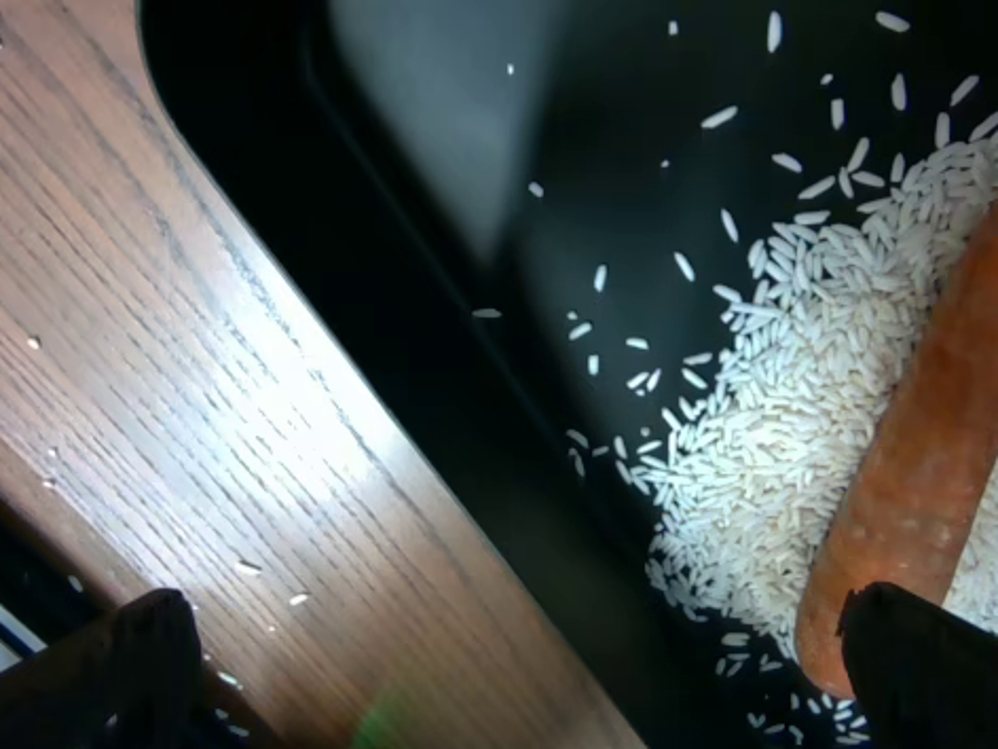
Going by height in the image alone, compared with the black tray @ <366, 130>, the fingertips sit lower.
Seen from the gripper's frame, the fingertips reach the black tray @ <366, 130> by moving 3.1 centimetres to the left, 5.6 centimetres up and 8.3 centimetres forward.
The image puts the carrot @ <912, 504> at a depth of 14.3 centimetres.
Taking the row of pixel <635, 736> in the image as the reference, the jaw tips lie above it.
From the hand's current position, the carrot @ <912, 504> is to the right.
